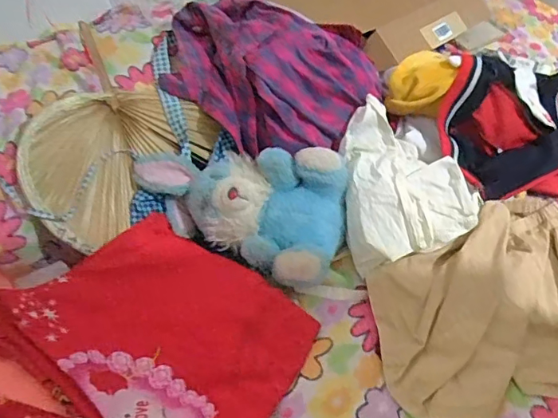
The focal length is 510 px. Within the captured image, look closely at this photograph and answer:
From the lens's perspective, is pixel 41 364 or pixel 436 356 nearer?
pixel 41 364

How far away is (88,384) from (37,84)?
0.48m

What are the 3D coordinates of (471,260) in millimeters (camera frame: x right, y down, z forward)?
(265, 71, 677)

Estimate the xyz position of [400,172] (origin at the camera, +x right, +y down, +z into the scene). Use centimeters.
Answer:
(17.8, -5.3, 72.7)

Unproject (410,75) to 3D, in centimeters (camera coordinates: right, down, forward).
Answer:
(21.3, -21.6, 80.9)

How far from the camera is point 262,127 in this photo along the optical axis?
746mm

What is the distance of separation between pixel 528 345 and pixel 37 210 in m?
0.67

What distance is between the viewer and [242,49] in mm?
781

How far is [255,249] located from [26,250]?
1.015 feet

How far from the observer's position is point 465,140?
0.81 metres

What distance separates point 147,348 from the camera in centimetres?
62.6

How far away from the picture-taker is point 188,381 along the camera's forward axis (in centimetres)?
61.0

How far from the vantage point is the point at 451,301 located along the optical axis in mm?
663

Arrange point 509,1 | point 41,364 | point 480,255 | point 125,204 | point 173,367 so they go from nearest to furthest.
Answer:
point 41,364 < point 173,367 < point 480,255 < point 125,204 < point 509,1

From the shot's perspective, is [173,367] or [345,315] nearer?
[173,367]

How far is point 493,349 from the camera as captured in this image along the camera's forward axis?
63.9 cm

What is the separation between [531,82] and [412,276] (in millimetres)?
575

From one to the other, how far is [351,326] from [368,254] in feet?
0.34

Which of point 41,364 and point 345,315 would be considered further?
point 345,315

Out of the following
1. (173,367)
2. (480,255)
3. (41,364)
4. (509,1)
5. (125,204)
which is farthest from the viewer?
(509,1)

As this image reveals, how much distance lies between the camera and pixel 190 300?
0.66m

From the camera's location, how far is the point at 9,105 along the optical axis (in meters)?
0.76

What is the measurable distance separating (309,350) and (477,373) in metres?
0.22
